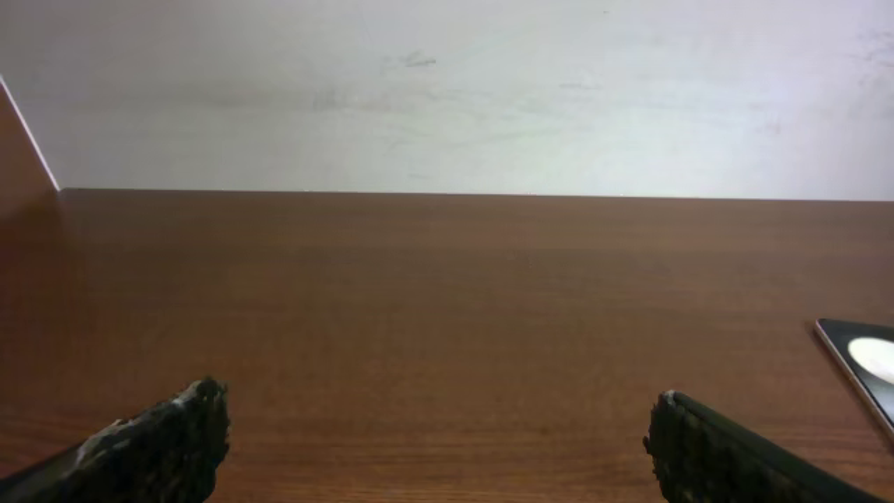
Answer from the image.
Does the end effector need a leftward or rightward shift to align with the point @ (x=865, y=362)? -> right
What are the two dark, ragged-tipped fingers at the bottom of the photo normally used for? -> Gripping and picking up objects
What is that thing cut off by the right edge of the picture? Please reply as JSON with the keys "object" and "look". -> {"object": "unclear, a flat item only partly in view", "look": "dark top with a rounded white patch and a thin light-coloured edge"}
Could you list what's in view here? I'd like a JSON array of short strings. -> ["brown wood-grain surface", "pale scuffed wall or panel", "two dark, worn gripper fingers", "flat dark item with a white patch"]
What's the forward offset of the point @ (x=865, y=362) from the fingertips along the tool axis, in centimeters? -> about 19.8 cm
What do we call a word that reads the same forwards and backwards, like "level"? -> A word that reads the same in both directions is called a palindrome.
